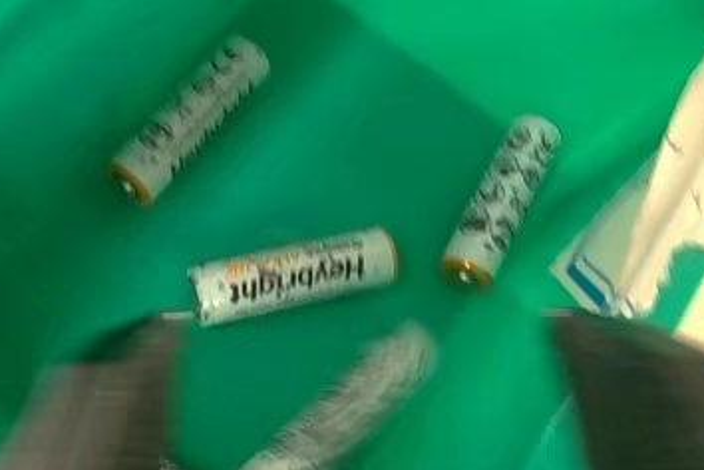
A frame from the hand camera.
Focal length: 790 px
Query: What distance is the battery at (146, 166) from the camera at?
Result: 0.210 m.
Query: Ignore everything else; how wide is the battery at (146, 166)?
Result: 0.013 m.
